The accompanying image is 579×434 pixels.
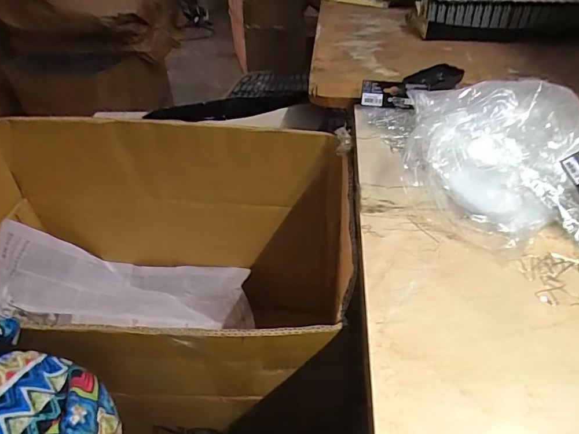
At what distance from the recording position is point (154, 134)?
64.4cm

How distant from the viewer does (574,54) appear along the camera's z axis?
72.0 cm

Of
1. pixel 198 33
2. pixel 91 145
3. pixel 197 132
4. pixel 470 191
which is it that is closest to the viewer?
pixel 470 191

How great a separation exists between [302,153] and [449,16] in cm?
42.4

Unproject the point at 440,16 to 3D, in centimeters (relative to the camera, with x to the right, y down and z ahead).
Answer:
(29.6, -39.2, 77.5)

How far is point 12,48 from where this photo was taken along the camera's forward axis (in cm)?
133.5

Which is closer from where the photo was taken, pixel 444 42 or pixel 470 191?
pixel 470 191

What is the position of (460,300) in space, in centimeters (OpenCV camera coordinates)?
(15.4, 7.5, 35.5)

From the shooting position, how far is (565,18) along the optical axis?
2.508ft

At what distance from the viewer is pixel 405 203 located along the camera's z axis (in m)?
0.457

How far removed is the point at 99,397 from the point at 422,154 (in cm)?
42.4

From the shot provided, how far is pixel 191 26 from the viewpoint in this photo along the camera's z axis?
254.9 cm

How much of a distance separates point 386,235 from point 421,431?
7.81 inches

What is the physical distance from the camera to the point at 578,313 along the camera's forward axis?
345 mm

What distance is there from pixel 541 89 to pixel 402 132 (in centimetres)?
17.8

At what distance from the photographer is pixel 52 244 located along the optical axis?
0.775 metres

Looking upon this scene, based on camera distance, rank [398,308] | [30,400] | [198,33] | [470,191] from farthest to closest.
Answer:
[198,33] → [470,191] → [398,308] → [30,400]

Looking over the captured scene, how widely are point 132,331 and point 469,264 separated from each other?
1.081 ft

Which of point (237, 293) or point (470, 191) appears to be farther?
point (237, 293)

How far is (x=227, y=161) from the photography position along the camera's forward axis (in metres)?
0.662

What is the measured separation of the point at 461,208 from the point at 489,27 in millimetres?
524

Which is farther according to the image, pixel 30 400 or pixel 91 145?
pixel 91 145

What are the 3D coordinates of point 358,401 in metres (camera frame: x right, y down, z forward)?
(0.100, 0.270, 0.584)
